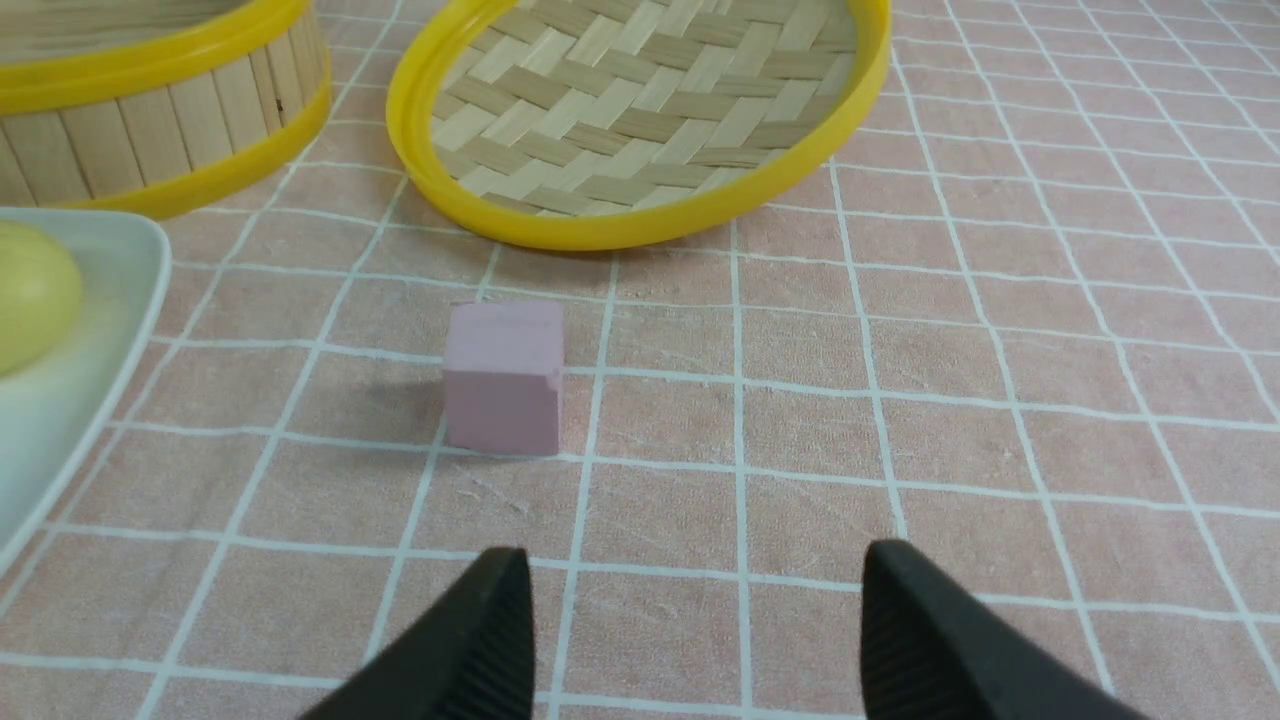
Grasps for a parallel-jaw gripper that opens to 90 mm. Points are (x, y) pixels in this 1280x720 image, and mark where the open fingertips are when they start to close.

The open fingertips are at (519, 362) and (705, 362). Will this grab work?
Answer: No

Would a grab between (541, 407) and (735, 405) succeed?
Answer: No

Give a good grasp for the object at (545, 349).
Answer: [[421, 394], [597, 397]]

